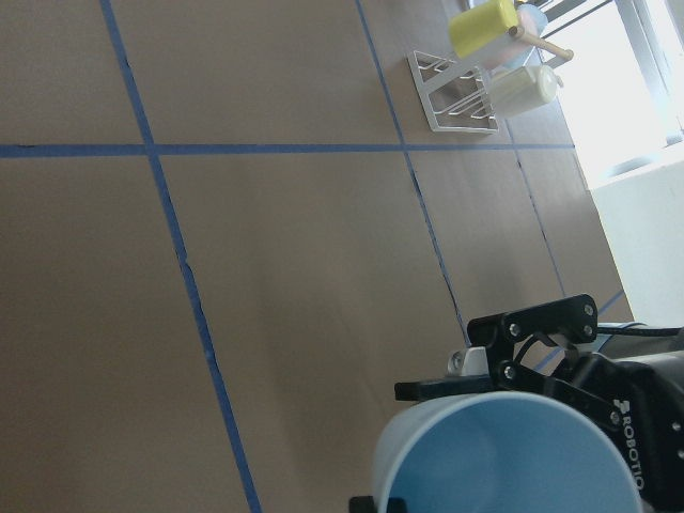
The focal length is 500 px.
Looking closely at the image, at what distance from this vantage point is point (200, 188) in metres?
0.46

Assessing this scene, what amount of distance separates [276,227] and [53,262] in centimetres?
21.3

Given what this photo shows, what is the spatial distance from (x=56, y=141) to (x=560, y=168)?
1.10 meters

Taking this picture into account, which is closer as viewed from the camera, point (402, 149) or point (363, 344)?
point (363, 344)

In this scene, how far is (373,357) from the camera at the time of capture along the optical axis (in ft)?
1.87

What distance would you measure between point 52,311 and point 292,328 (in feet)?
0.70

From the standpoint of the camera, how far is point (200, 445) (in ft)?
1.32

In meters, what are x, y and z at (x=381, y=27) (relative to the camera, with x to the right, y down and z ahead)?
(0.059, -0.358, 0.766)

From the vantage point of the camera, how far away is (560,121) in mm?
1280

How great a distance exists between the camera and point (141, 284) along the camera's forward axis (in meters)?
0.40

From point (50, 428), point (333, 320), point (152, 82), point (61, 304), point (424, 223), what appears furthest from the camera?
point (424, 223)

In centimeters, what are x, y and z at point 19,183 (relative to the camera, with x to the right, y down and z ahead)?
(-23.2, -5.5, 35.6)

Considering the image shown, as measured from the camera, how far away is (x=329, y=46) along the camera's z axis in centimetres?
66.0

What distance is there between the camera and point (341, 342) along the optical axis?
0.54 m

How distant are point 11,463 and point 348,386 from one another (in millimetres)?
309

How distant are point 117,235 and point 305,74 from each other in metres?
0.33

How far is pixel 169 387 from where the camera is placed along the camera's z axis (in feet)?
1.30

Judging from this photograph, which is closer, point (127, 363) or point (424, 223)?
point (127, 363)

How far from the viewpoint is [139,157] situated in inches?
16.83

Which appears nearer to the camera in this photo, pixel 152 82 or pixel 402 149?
pixel 152 82

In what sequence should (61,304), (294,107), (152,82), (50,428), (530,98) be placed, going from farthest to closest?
(530,98)
(294,107)
(152,82)
(61,304)
(50,428)

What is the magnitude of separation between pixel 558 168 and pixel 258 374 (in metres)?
0.98

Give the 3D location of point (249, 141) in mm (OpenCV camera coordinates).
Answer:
(-97, -123, 520)
